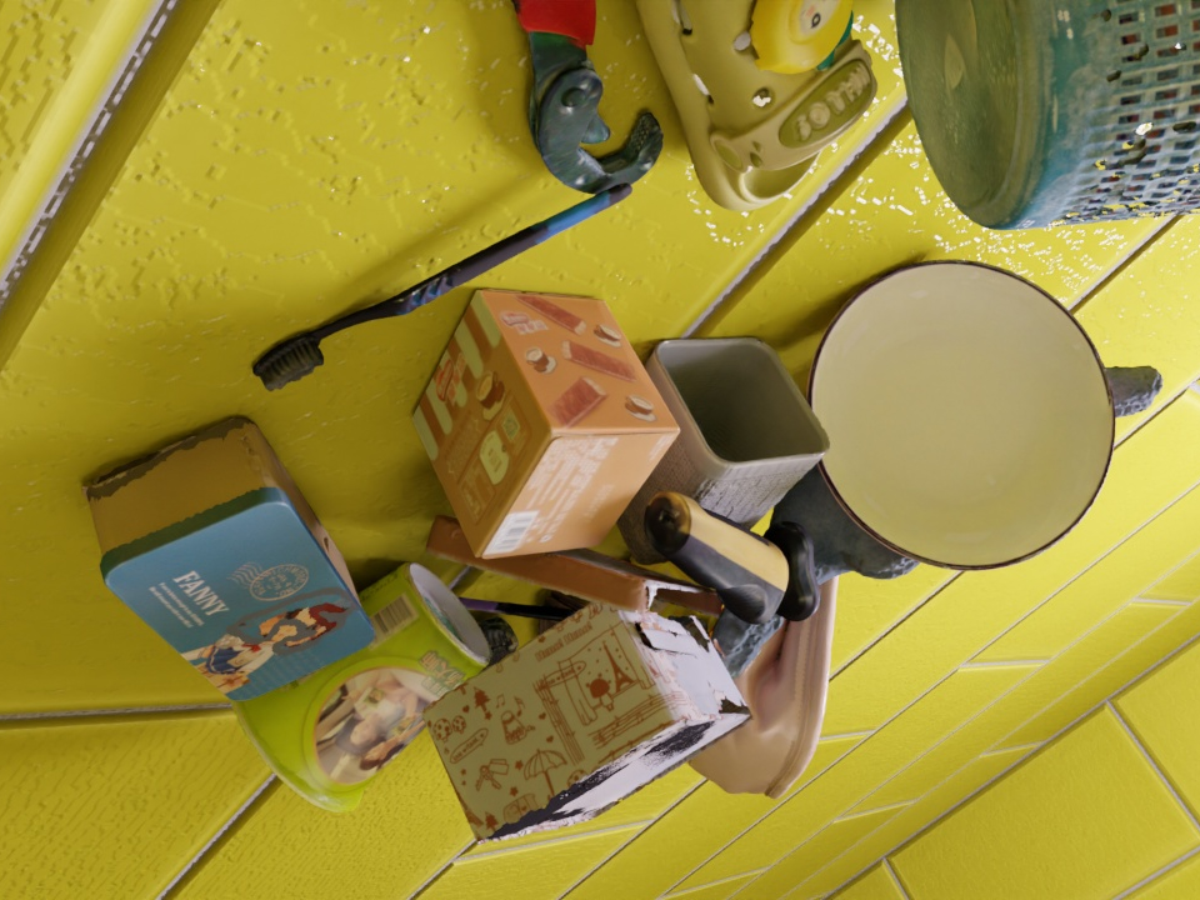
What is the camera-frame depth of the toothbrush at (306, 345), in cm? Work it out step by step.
Edge pixels: (255, 376), (631, 189)
Actual size parallel to the image plane ≈ 18.8 cm
Size in the image = sqrt((631 - 255)^2 + (376 - 189)^2) = 420 px
Focal length ≈ 1150 px
Distance from the camera = focal length * actual size / size in the image = 1150 * 18.8 / 420 = 51.5 cm
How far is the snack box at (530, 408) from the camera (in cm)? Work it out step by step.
Edge pixels: (533, 292), (533, 554)
Actual size parallel to the image plane ≈ 13.1 cm
Size in the image = 554 - 292 = 262 px
Distance from the camera = focal length * actual size / size in the image = 1150 * 13.1 / 262 = 57.5 cm
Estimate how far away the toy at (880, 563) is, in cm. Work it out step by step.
Edge pixels: (712, 635), (1156, 368)
Actual size parallel to the image plane ≈ 35.0 cm
Size in the image = sqrt((1156 - 712)^2 + (635 - 368)^2) = 518 px
Distance from the camera = focal length * actual size / size in the image = 1150 * 35.0 / 518 = 77.7 cm
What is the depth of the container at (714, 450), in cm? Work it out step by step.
Edge pixels: (664, 340), (662, 561)
Actual size parallel to the image plane ≈ 13.2 cm
Size in the image = sqrt((664 - 662)^2 + (561 - 340)^2) = 221 px
Distance from the camera = focal length * actual size / size in the image = 1150 * 13.2 / 221 = 68.7 cm
